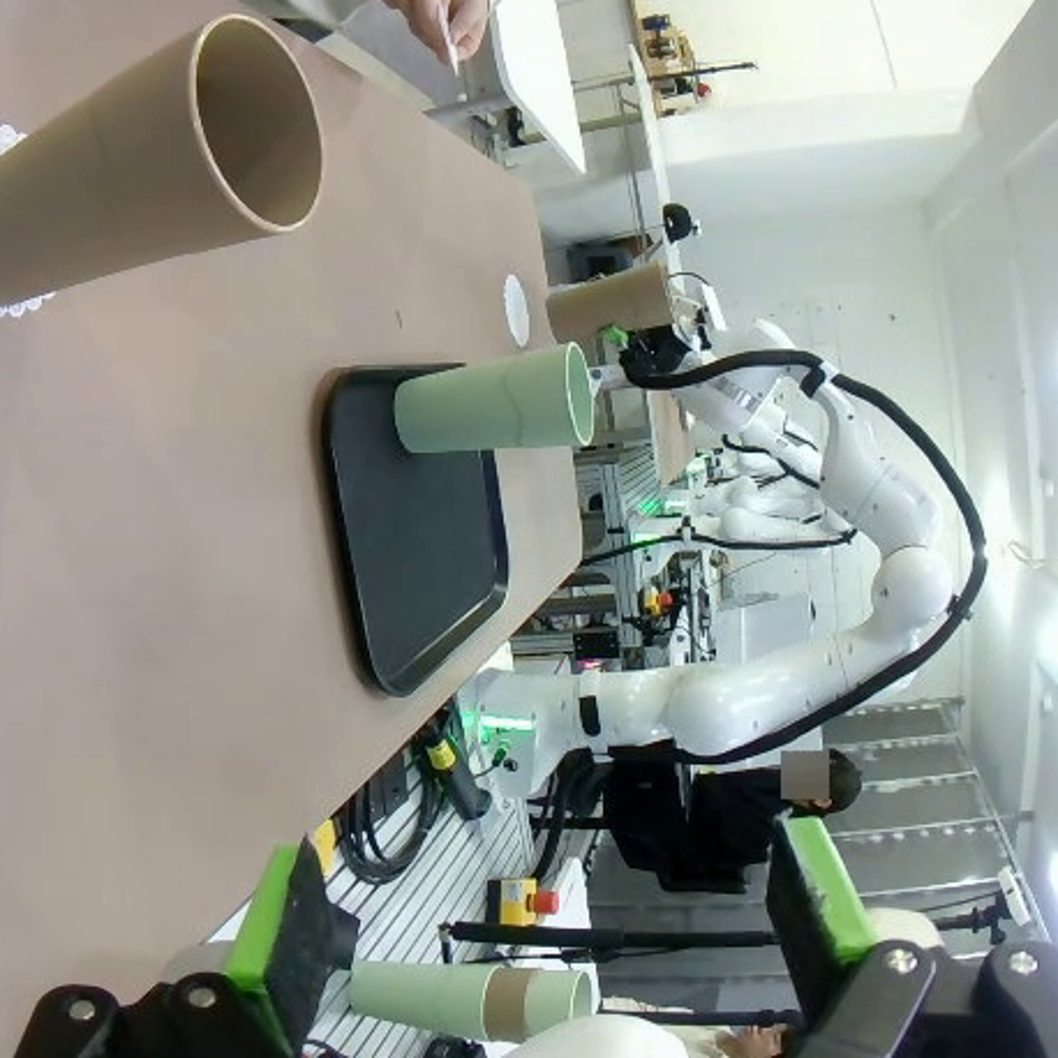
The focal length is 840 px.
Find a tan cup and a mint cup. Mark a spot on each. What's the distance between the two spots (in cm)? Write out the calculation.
Tan cup: pixel (190, 155), depth ≈ 23.6 cm
Mint cup: pixel (530, 398), depth ≈ 65.3 cm
Offset in the image plane ≈ 11.6 cm
Depth offset = 65.3 − 23.6 = 41.7 cm
Distance = √(offset in the image plane² + depth offset²) = √(11.6² + 41.7²) = 43.3 cm
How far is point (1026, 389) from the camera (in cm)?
375.4
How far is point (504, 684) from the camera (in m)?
1.214
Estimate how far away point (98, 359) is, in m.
0.385
